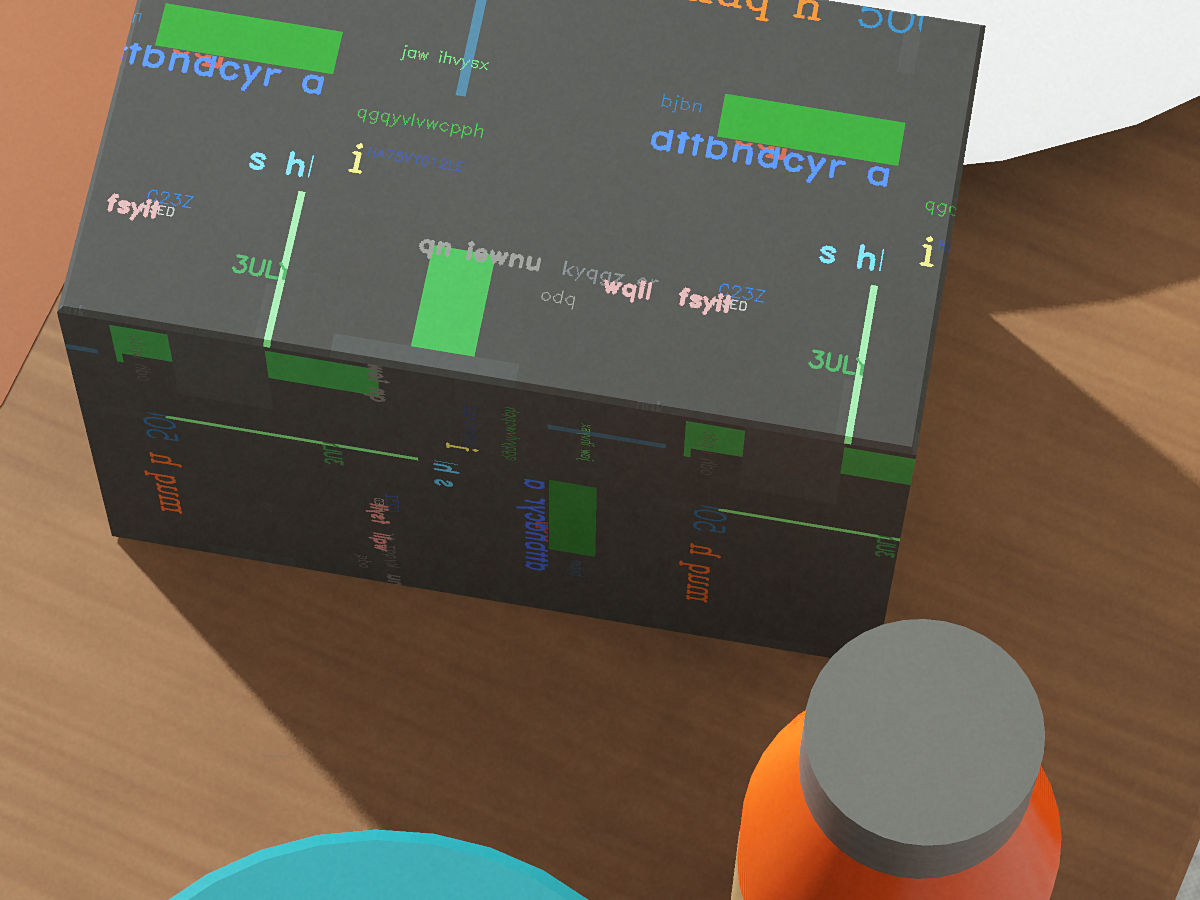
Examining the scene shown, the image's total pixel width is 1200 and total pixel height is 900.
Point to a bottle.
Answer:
(905,779)

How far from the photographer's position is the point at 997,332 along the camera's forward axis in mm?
690

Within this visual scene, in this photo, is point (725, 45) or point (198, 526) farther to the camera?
point (198, 526)

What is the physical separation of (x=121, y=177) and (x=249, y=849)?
0.11 metres

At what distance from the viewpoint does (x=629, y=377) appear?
59.5 cm

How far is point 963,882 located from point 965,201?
0.19 metres

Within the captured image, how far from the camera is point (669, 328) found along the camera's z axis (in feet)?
1.96

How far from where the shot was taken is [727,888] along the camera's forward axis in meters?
0.65

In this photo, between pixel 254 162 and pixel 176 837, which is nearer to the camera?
pixel 254 162

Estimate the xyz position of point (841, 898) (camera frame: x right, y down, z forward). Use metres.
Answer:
(0.031, 0.058, 0.543)

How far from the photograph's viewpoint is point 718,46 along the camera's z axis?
61.6 cm

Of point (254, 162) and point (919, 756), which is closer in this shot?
point (919, 756)

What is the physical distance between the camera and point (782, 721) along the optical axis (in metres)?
0.66

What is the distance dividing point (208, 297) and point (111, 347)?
0.02 meters

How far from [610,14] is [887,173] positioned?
4.8 centimetres

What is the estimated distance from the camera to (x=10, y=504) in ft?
2.22

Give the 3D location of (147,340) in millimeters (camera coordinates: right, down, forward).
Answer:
(-64, -16, 602)

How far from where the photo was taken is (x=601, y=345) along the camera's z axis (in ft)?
1.96
